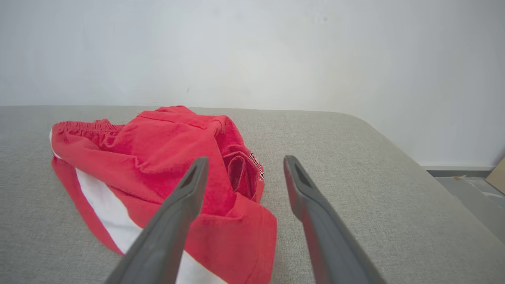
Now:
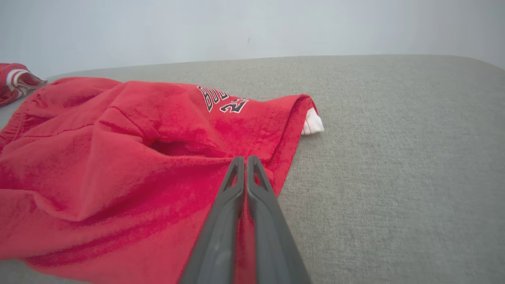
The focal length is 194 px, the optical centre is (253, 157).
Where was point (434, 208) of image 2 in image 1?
[281, 220]
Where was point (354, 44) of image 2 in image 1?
[271, 100]
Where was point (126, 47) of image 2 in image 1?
[61, 81]
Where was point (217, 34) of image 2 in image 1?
[157, 80]
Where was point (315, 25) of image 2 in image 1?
[240, 83]
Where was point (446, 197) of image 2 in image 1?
[290, 213]
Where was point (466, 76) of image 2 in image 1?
[333, 130]
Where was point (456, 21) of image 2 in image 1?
[340, 89]
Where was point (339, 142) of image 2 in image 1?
hidden
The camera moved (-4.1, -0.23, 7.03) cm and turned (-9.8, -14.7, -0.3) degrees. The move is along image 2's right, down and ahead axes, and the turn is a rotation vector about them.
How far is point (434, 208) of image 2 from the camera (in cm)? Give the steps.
Match in image 1: (281, 220)
Lens distortion: too large to triangulate
Depth ≈ 12.6 cm
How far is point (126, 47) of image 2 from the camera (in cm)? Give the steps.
Match in image 1: (61, 81)
Lens distortion: too large to triangulate
Depth ≈ 57.3 cm
